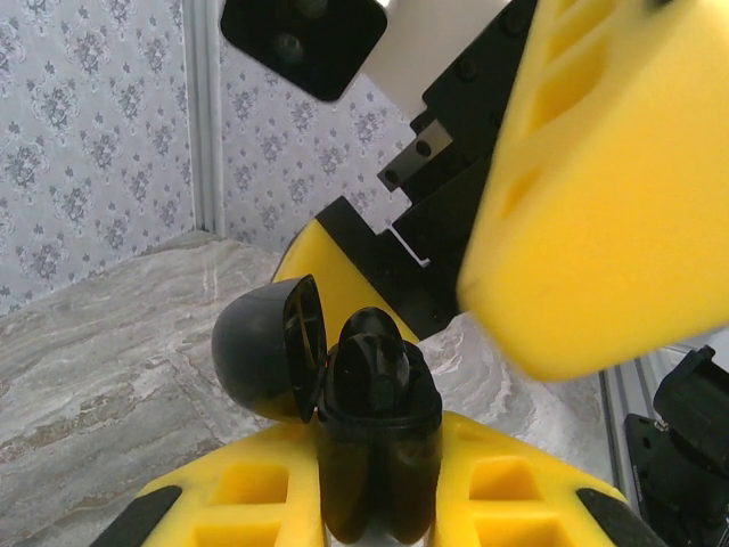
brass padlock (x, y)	no brass padlock visible
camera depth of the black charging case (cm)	6.4
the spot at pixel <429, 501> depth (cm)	6.8
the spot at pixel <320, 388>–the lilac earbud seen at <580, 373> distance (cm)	lilac earbud not found
